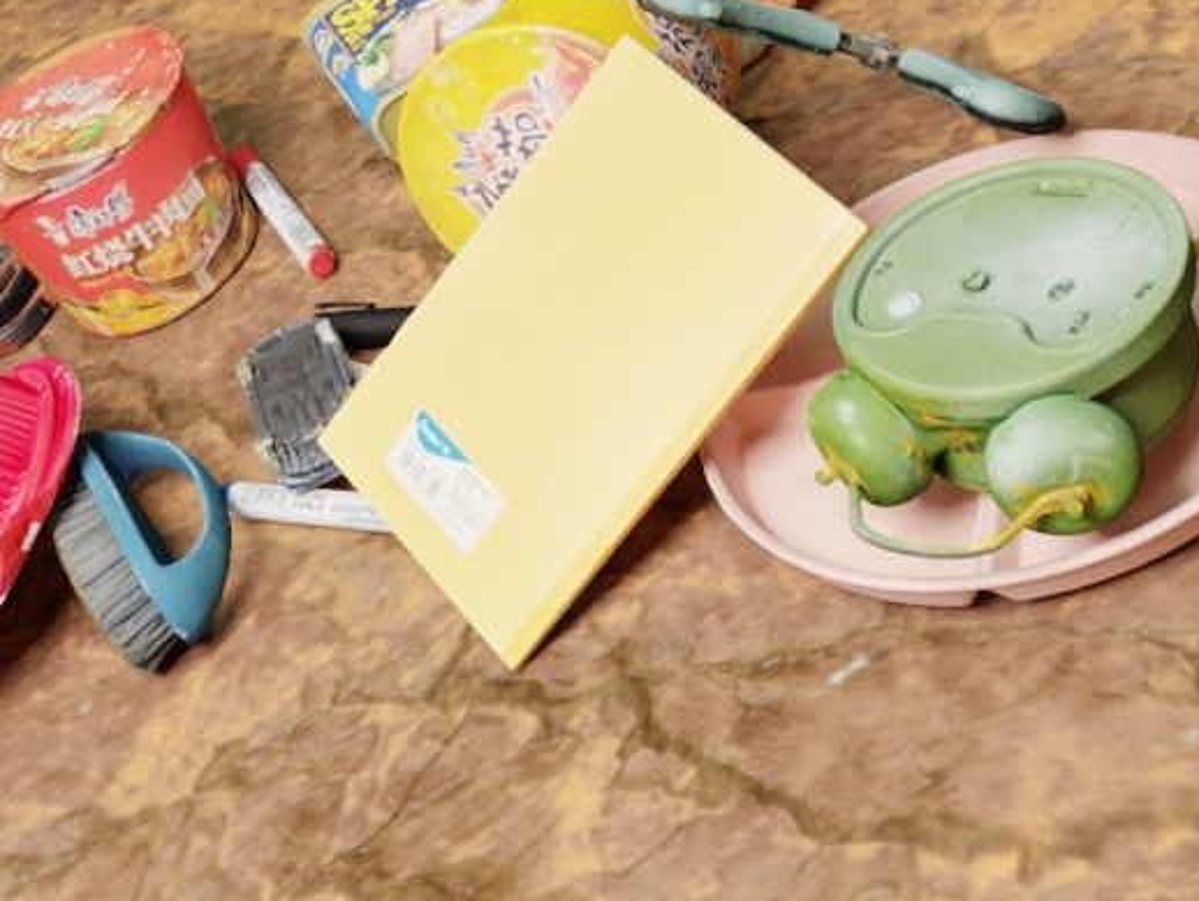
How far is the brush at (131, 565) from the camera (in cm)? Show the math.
Edges: (141, 432), (141, 670)
Actual span across the view ≈ 10.0 cm
Span in the image = 670 - 432 = 238 px
Focal length ≈ 2120 px
Distance from the camera = focal length × actual span / span in the image = 2120 × 10.0 / 238 = 89.1 cm
